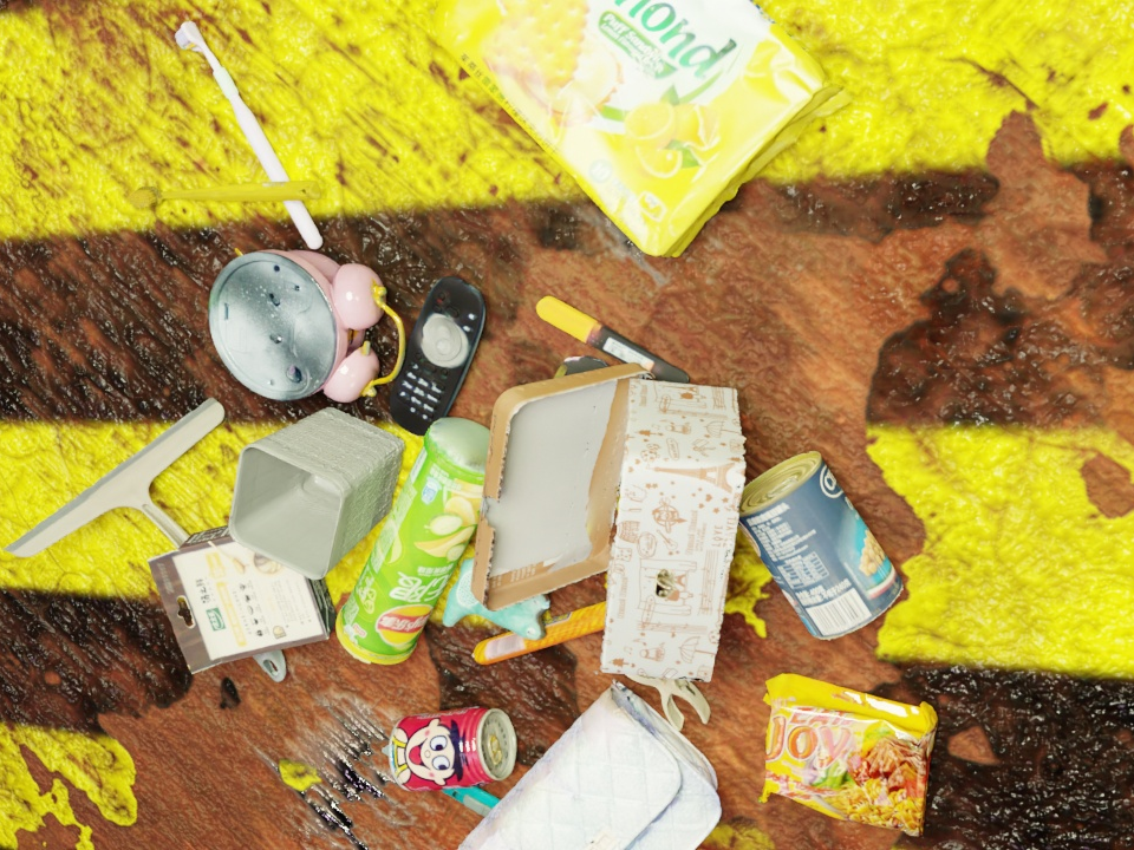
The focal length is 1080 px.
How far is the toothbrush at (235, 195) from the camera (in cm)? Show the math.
Opposite edges: (126, 199), (321, 190)
True size parallel to the image plane ≈ 15.2 cm
Size in the image = sqrt((321 - 126)^2 + (199 - 190)^2) = 195 px
Distance from the camera = focal length * true size / size in the image = 1080 * 15.2 / 195 = 84.2 cm
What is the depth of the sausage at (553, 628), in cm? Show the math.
Opposite edges: (472, 656), (604, 615)
True size parallel to the image plane ≈ 11.4 cm
Size in the image = sqrt((604 - 472)^2 + (656 - 615)^2) = 138 px
Distance from the camera = focal length * true size / size in the image = 1080 * 11.4 / 138 = 89.2 cm
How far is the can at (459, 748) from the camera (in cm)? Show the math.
Opposite edges: (388, 758), (516, 739)
True size parallel to the image plane ≈ 11.2 cm
Size in the image = sqrt((516 - 388)^2 + (758 - 739)^2) = 129 px
Distance from the camera = focal length * true size / size in the image = 1080 * 11.2 / 129 = 93.8 cm
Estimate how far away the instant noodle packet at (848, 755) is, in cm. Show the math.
Opposite edges: (765, 735), (928, 770)
True size parallel to the image plane ≈ 12.6 cm
Size in the image = sqrt((928 - 765)^2 + (770 - 735)^2) = 167 px
Distance from the camera = focal length * true size / size in the image = 1080 * 12.6 / 167 = 81.5 cm
